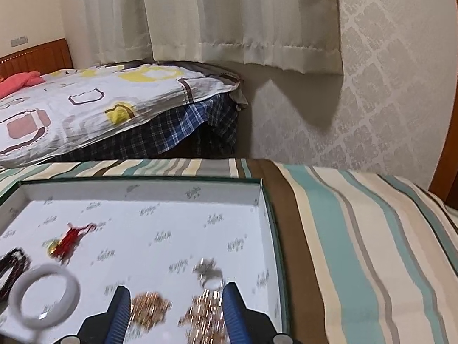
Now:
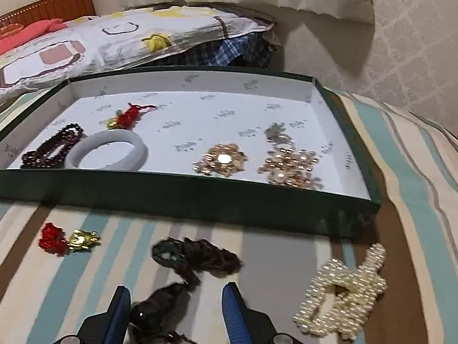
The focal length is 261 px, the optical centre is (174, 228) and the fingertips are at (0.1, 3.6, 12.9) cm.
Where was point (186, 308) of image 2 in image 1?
out of view
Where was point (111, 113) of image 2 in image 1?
[55, 231]
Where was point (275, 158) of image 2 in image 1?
[196, 310]
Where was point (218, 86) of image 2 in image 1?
[160, 195]
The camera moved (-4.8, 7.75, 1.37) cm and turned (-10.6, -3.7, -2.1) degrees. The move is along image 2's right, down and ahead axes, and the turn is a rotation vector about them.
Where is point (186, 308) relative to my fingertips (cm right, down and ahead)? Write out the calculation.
Match in image 1: out of view, so can't triangulate
Depth by eye ≈ 12.6 cm
Right of the camera = (x - centre x) * depth / focal length = (186 - 174) * 12.6 / 261 = 0.6 cm
Down from the camera = (y - centre y) * depth / focal length = (308 - 228) * 12.6 / 261 = 3.9 cm
From the fingertips = (right, down, depth) - fingertips = (0.6, 3.9, 12.6) - (0.1, 3.6, 12.9) = (0.5, 0.3, -0.3) cm
Between the fingers? yes
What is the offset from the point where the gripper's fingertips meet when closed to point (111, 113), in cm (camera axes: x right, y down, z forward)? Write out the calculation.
Match in image 1: (55, 231)
Lens distortion: too large to triangulate
Depth by eye ≈ 27.3 cm
Right of the camera ≈ -7.2 cm
Down from the camera ≈ -13.2 cm
From the fingertips = (right, down, depth) - fingertips = (-7.2, -13.2, 27.3) - (0.1, 3.6, 12.9) = (-7.3, -16.8, 14.4) cm
Between the fingers? no
